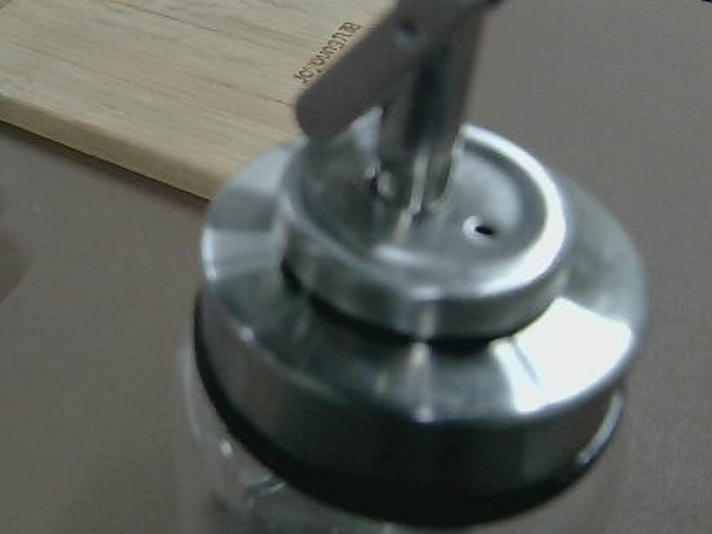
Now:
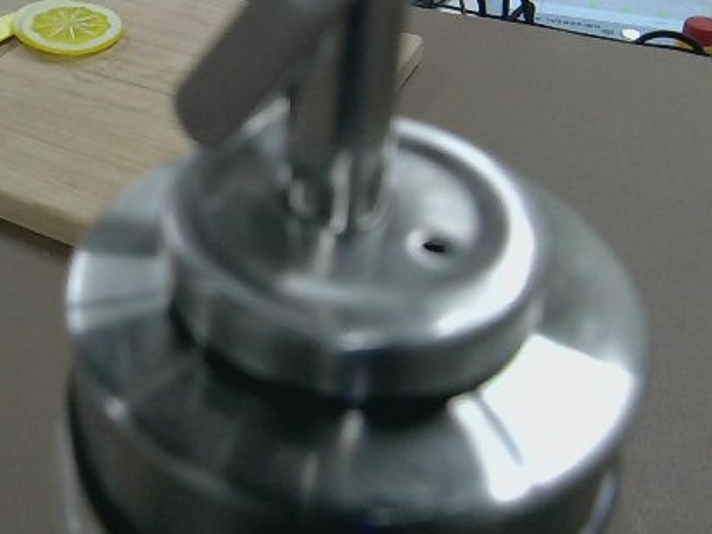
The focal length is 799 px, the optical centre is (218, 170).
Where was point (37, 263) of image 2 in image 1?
[75, 175]
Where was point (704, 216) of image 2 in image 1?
[700, 148]
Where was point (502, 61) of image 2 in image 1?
[515, 2]
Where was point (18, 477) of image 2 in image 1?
[68, 357]
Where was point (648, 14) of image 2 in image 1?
out of view
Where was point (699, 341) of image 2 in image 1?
[688, 256]
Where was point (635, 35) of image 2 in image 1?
out of view
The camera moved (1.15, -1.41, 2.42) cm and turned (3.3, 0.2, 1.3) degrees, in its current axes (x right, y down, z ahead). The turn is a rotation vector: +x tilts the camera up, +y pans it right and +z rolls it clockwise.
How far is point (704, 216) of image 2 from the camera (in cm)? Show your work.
Match in image 1: (700, 148)
Lens distortion: small
Corrected for the turn = (700, 148) rotated by (-3.3, -0.2, -1.3) degrees = (696, 183)
Shift in y = 183 - 216 = -33 px
Pixels from centre = 183 - 170 = 13 px
Depth = (focal length * move down - pixels from centre * move ahead) / shift = (799 * (-1.41) - 13 * 2.42) / (-33) = (-1126.59 - 31.46) / (-33) = -1158.05 / (-33) = 35.1 cm
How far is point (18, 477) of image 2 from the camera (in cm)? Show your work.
Match in image 1: (68, 357)
Lens distortion: small
Corrected for the turn = (68, 357) rotated by (-3.3, -0.2, -1.3) degrees = (68, 410)
Shift in y = 410 - 477 = -67 px
Pixels from centre = 410 - 170 = 240 px
Depth = (focal length * move down - pixels from centre * move ahead) / shift = (799 * (-1.41) - 240 * 2.42) / (-67) = (-1126.59 - 580.8) / (-67) = -1707.39 / (-67) = 25.5 cm
